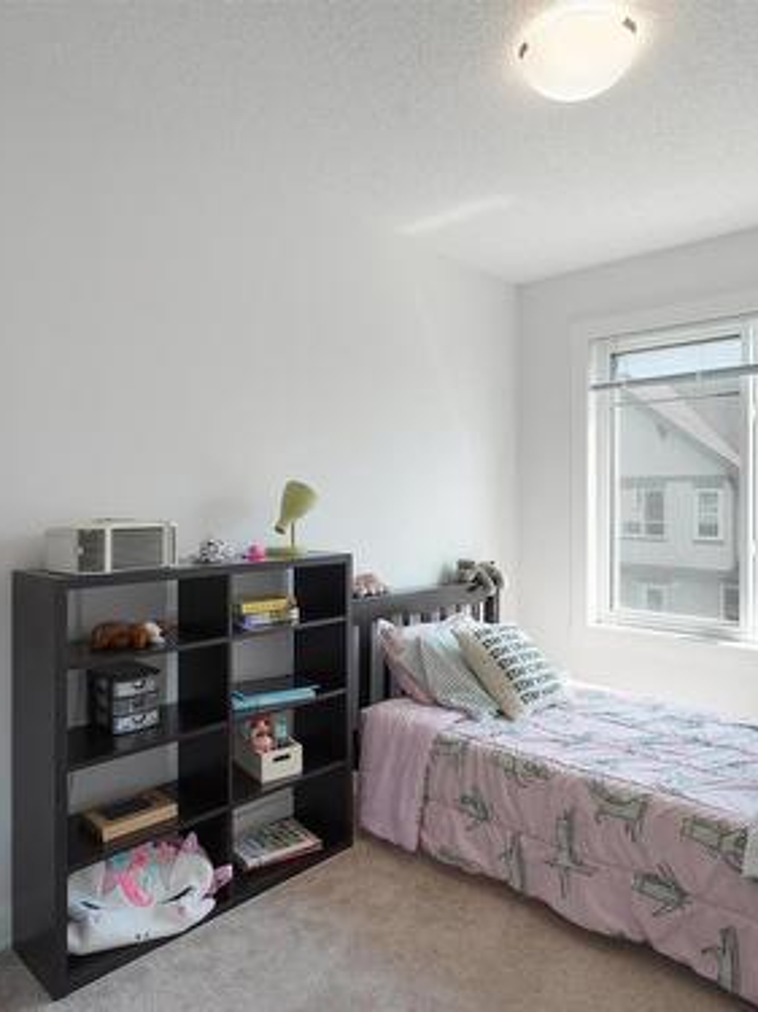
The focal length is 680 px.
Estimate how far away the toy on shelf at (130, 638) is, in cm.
197.7
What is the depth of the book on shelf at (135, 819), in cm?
200.9
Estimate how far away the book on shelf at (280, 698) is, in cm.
237.3
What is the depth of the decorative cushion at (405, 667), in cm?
272.9
